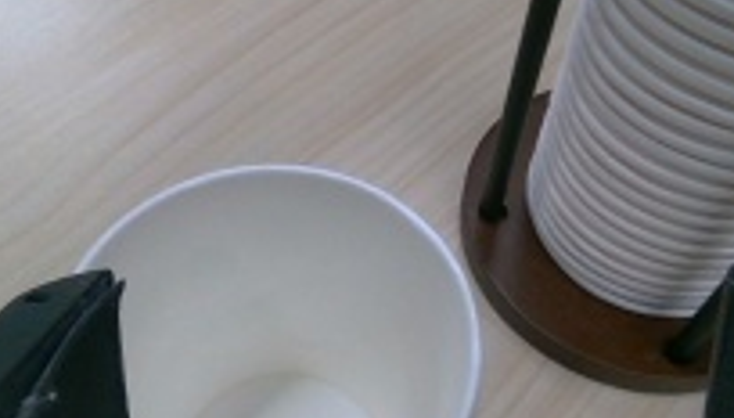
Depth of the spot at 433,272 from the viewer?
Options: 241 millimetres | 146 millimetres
146 millimetres
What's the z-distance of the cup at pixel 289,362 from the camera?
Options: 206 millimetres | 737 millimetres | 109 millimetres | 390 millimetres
206 millimetres
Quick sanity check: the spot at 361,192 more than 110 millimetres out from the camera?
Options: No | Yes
Yes
